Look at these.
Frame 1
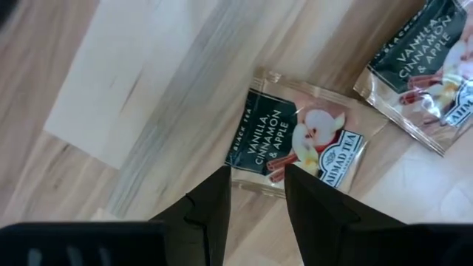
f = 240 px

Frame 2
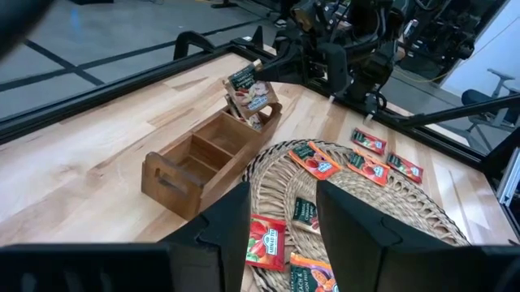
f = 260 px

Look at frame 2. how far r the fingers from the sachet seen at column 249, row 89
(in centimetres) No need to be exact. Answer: Around 32 cm
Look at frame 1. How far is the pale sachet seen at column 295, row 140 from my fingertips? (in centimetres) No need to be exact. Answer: Around 3 cm
